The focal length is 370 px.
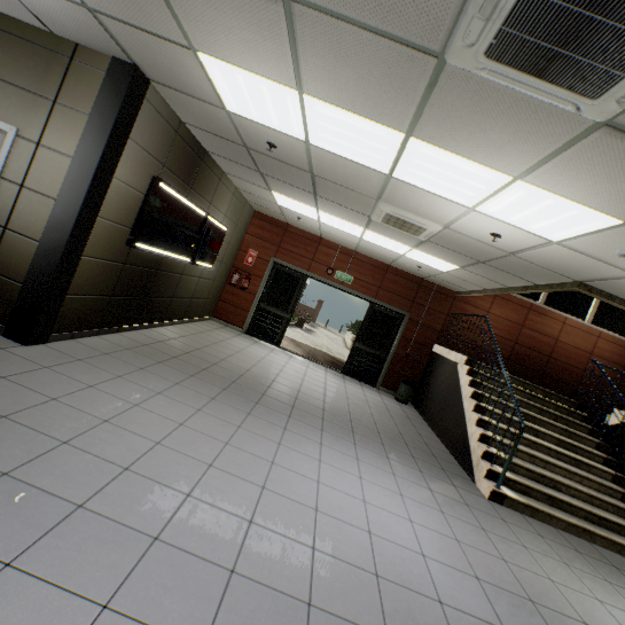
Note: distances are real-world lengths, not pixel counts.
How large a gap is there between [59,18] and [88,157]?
128 cm

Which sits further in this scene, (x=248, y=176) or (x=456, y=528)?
(x=248, y=176)

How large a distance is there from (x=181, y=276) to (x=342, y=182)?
3.97 metres

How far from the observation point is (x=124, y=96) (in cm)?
400

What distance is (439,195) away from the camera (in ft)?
13.4

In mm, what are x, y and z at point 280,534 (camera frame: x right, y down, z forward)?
(-232, 1630, 2728)

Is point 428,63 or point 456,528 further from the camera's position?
point 456,528

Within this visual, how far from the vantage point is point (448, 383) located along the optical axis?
8276 millimetres

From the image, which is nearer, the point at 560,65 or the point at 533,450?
the point at 560,65

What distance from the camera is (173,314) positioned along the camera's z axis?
774 centimetres

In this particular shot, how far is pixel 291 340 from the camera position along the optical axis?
41.6ft

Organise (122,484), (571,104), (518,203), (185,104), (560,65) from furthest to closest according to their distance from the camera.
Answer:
(185,104) → (518,203) → (122,484) → (571,104) → (560,65)

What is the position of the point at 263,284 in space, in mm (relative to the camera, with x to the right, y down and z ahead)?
(-1360, -771, 10225)

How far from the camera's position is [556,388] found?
9.90 meters

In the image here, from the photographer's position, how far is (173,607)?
1.89 m

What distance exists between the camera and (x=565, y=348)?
32.4ft

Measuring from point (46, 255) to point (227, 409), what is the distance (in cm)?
266

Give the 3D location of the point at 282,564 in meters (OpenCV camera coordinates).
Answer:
(-0.19, 1.66, 2.45)

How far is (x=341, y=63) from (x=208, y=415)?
3.64 m

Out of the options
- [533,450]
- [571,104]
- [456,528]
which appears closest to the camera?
[571,104]

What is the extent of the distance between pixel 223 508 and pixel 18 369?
96.4 inches

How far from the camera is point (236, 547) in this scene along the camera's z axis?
2.44 meters

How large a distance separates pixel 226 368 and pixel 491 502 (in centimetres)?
446
